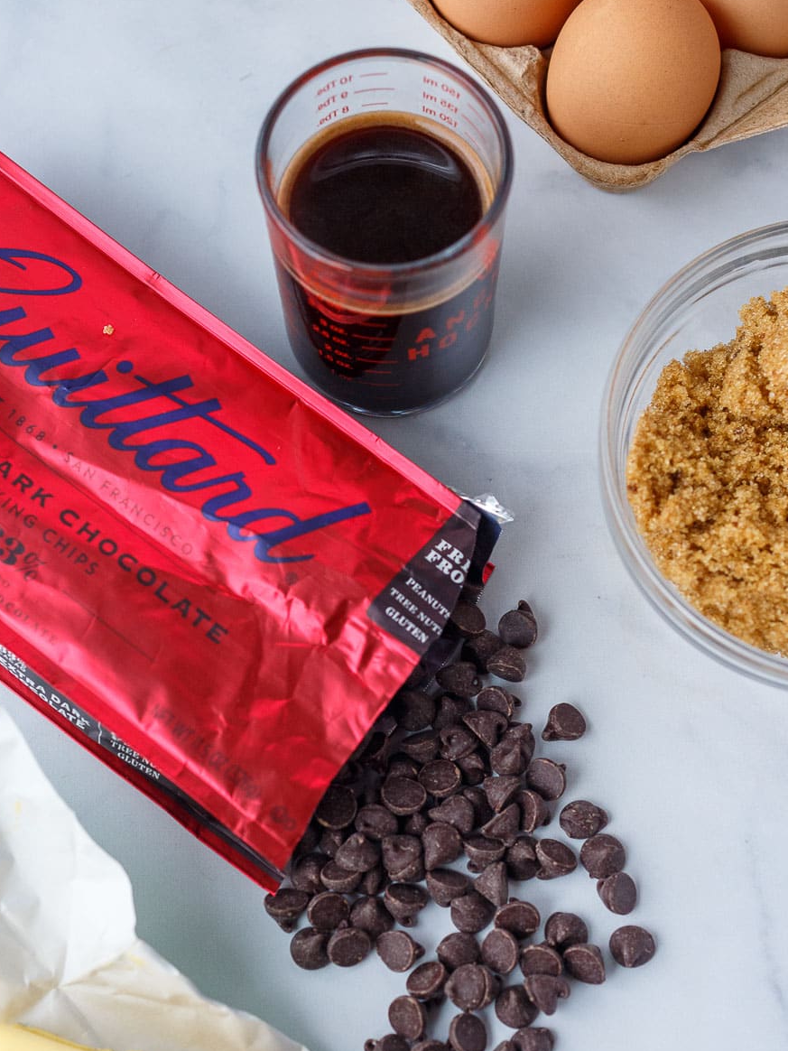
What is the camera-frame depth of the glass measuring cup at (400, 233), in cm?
58.4
